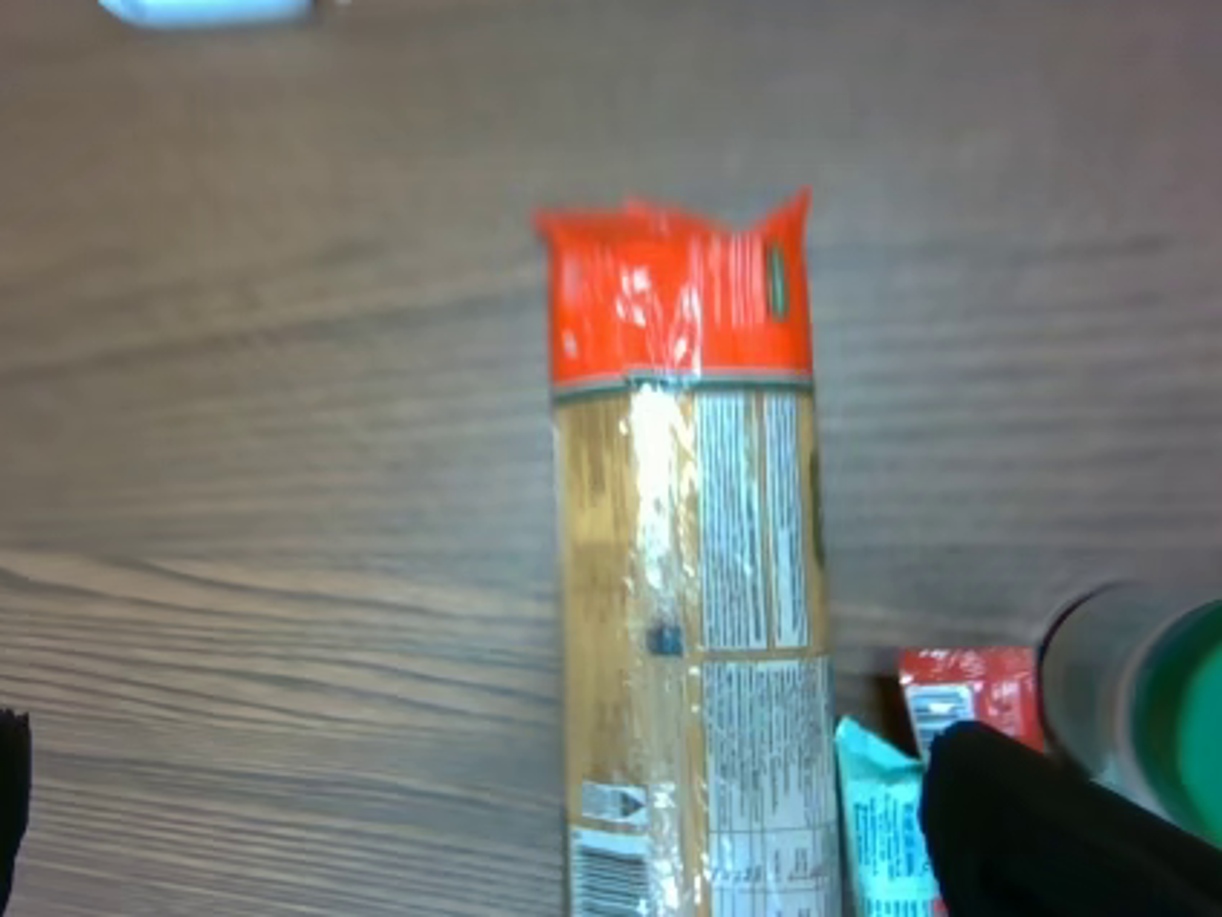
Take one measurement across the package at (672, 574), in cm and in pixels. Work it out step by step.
Real span ~ 7.7 cm
Edges: (563, 579), (819, 569)
Span in pixels = sqrt((819 - 563)**2 + (579 - 569)**2) = 256 px
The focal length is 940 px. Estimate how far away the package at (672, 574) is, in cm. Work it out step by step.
Distance = focal length * real span / span in pixels = 940 * 7.7 / 256 = 28.3 cm
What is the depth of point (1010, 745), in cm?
8.3
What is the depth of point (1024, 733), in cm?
25.2
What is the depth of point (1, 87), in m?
0.386
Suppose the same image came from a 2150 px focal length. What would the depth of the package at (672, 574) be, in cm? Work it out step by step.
Distance = focal length * real span / span in pixels = 2150 * 7.7 / 256 = 64.7 cm
